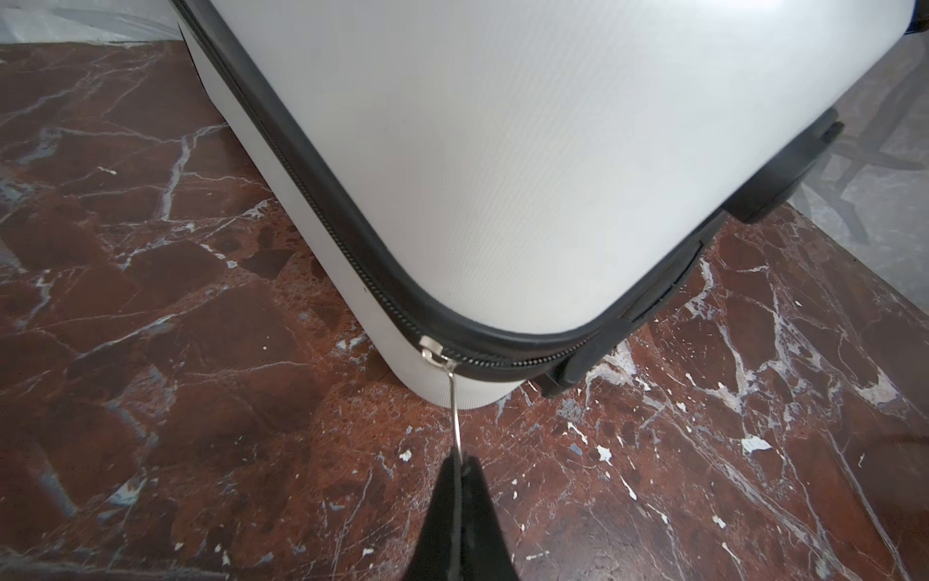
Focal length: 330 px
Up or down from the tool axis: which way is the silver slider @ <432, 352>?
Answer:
The gripper should go up.
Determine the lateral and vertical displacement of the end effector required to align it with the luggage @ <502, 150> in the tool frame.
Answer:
You'd move 0.9 centimetres to the right and 8.2 centimetres up.
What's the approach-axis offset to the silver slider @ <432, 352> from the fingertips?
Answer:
2.7 centimetres from the fingertips.
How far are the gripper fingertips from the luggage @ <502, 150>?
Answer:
I'd put it at 8.2 centimetres.
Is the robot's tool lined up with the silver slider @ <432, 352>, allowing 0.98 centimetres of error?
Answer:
no
